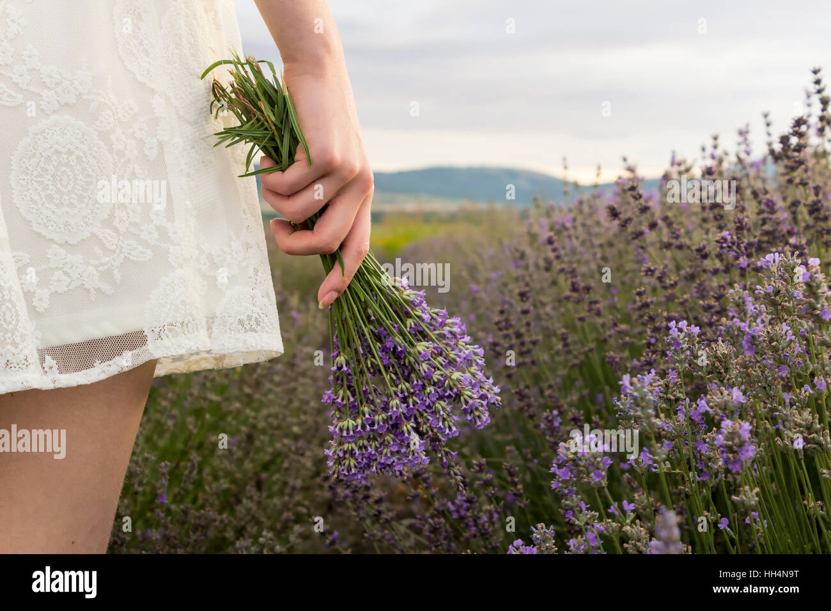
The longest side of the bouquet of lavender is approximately 15 in.
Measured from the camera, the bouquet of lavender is 31 in away.
